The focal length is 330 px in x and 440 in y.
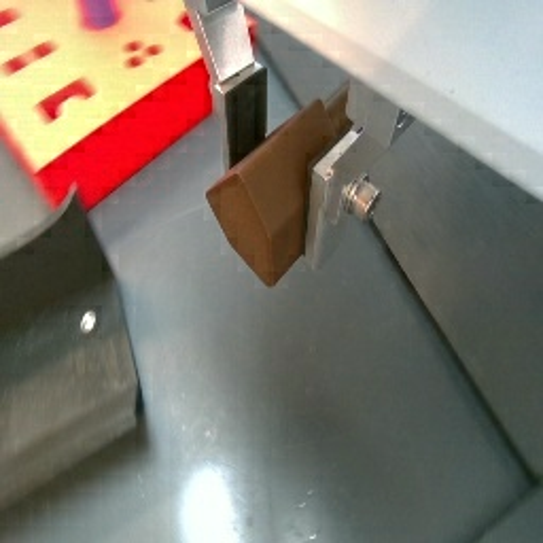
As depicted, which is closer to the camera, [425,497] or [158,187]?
[425,497]

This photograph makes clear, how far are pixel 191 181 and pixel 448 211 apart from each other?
0.21 meters

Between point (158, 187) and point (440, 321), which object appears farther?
point (158, 187)

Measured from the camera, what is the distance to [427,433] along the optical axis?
0.702ft

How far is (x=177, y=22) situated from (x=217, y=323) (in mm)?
240

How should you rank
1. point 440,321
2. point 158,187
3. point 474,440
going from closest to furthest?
point 474,440 → point 440,321 → point 158,187

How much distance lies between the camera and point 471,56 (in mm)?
60

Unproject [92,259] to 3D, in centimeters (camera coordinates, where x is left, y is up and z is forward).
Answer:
(12.2, 0.6, 23.2)

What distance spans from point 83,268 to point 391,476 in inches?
9.03

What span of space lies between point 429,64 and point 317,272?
0.670 feet

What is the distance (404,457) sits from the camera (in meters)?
0.21

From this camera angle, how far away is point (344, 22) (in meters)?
0.07

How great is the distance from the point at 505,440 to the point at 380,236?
0.14 m

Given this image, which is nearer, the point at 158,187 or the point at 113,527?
the point at 113,527

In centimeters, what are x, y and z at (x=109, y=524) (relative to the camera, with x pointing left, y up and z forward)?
(9.0, -11.0, 18.9)

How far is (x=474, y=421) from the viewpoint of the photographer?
21.8cm

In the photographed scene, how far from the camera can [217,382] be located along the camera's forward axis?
0.23 meters

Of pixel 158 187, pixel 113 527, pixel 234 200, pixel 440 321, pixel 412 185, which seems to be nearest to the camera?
pixel 234 200

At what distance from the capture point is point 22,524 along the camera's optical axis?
18.8 cm

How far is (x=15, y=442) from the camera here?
0.20 meters

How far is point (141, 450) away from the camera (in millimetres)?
206

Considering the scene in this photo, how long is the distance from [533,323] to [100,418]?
26.3 cm

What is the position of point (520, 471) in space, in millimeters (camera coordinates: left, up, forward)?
(-159, -94, 205)
